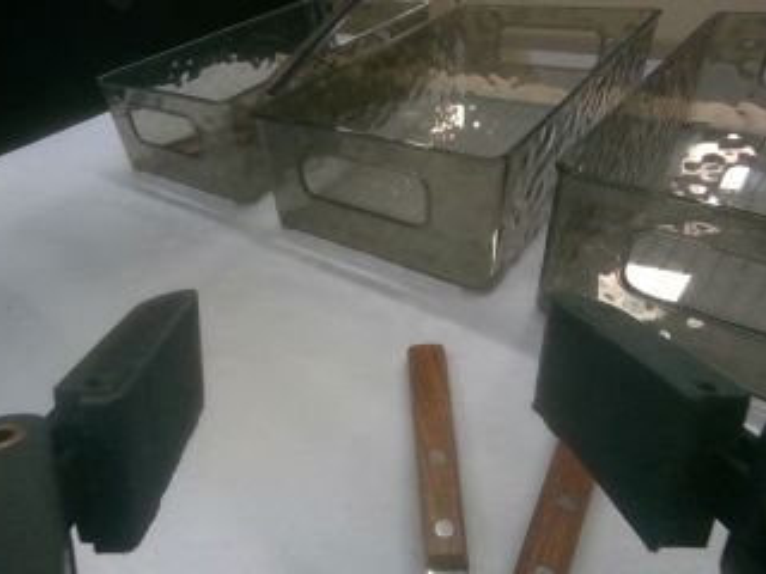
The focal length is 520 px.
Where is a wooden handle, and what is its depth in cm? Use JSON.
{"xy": [427, 357], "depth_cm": 22.8}
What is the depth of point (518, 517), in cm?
17.9
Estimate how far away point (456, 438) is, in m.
0.21
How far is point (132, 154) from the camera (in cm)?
43.7
